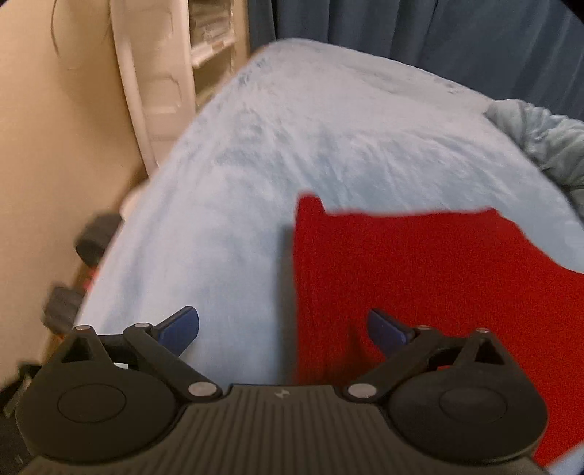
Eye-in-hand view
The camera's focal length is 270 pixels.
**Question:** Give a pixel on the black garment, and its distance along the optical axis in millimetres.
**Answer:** I don't see the black garment anywhere in the frame.

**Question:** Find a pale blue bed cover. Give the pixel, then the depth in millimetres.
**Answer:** (292, 146), 391 millimetres

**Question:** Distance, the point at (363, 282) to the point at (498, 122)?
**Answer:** Estimated: 961 millimetres.

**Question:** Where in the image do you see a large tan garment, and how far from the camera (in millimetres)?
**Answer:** I can't see the large tan garment here.

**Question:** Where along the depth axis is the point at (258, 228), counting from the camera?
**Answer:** 286 millimetres from the camera.

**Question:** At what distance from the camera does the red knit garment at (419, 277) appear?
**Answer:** It's roughly 208 millimetres from the lens.

